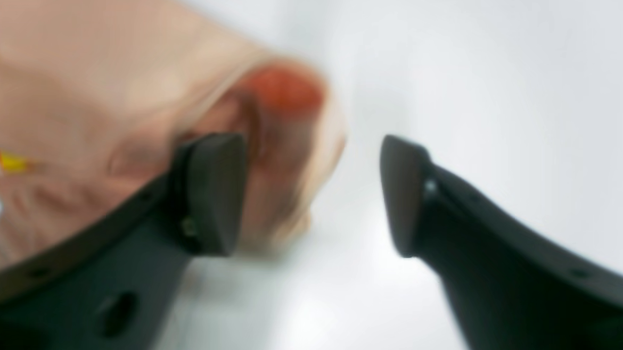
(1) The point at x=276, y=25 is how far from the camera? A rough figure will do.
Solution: 22 centimeters
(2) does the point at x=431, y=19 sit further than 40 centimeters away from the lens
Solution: No
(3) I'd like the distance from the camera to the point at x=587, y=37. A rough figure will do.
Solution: 22 centimeters
